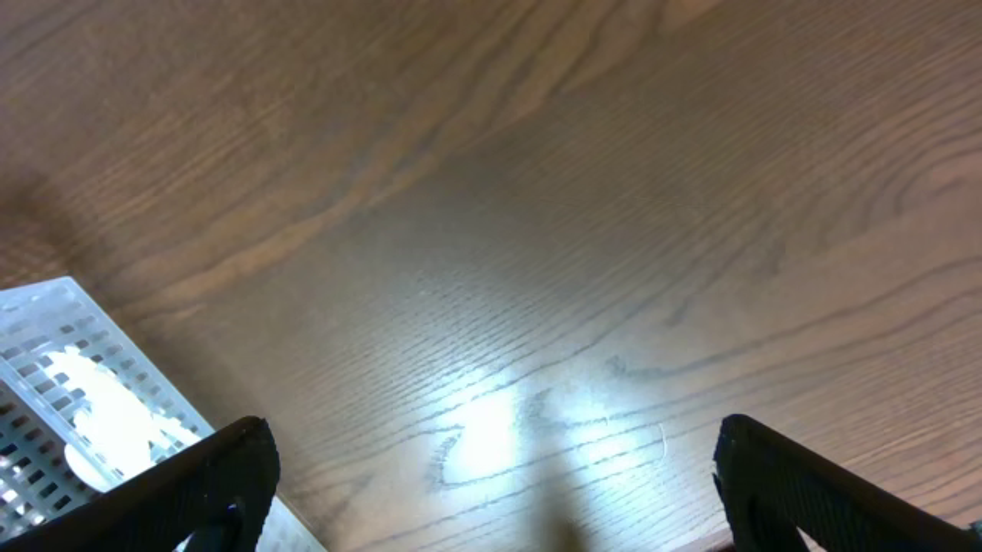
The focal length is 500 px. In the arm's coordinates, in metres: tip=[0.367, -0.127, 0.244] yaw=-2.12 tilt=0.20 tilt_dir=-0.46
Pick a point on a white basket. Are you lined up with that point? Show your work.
White basket: at (52, 319)
Where the gripper would land: (495, 238)
Error right in the picture ≈ -0.295 m
Error up in the picture ≈ -0.053 m
Picture right, in the arm's axes = (cos(yaw), sin(yaw)) = (cos(-2.12), sin(-2.12)) = (-0.522, -0.853)
Picture up, in the arm's axes = (-sin(yaw), cos(yaw)) = (0.853, -0.522)
Move = error right × picture right + error up × picture up = -0.295 × (-0.522, -0.853) + (-0.053) × (0.853, -0.522) = (0.109, 0.279) m
Target = tip + move = (0.367, -0.127) + (0.109, 0.279) = (0.476, 0.152) m
Distance to move = √(0.109² + 0.279²) = 0.300 m
Lined up (within 0.02 m)? 0.300 ≥ 0.02, so no
